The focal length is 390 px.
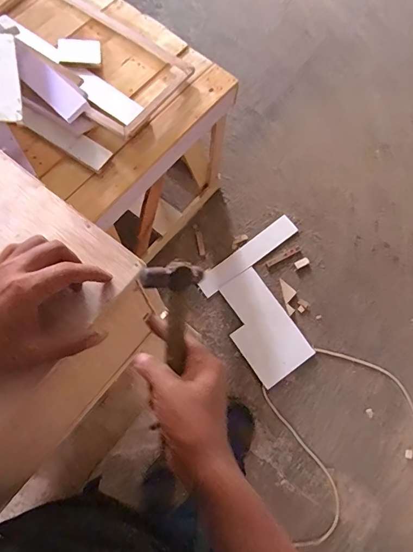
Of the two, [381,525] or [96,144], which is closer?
[96,144]

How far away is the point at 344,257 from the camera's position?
5.074ft

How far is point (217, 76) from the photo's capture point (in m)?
1.103

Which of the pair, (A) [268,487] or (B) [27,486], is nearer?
(B) [27,486]

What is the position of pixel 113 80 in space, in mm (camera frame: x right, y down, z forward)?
(-257, -540, 1078)

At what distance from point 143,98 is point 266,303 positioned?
812 mm

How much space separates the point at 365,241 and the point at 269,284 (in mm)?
448

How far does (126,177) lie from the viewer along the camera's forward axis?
1000 mm

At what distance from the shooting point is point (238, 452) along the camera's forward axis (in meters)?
1.327

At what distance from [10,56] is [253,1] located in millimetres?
1483

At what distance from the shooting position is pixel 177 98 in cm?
106.8

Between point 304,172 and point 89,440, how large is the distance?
4.570 ft

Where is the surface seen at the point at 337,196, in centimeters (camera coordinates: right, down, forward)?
(55.9, -33.9, 166.1)

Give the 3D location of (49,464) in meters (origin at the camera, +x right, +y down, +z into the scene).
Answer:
(-0.262, 0.314, 0.651)

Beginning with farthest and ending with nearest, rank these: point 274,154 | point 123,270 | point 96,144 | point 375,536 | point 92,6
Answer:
point 274,154 → point 375,536 → point 92,6 → point 96,144 → point 123,270

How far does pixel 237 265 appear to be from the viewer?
5.028 feet

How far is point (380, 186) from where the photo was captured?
167.2 centimetres

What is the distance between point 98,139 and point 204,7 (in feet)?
4.406

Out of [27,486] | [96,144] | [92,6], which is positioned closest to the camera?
[27,486]

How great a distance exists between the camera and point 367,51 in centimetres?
184.1

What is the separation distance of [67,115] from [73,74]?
0.168 metres

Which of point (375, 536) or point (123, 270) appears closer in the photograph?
point (123, 270)

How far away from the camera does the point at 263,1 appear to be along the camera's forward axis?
1916 millimetres
